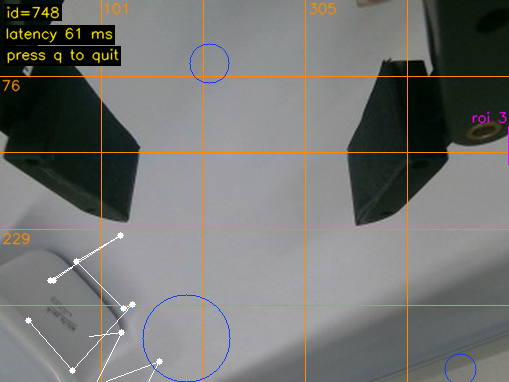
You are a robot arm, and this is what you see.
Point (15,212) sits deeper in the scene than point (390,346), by 6 cm.
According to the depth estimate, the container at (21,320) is 22 cm from the camera.
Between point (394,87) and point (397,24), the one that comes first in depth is point (394,87).
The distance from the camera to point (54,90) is 8 cm.
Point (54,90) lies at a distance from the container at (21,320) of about 20 cm.
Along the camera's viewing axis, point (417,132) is 7 cm out.
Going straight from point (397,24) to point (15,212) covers 30 cm.
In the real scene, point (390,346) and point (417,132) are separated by 19 cm, point to point.
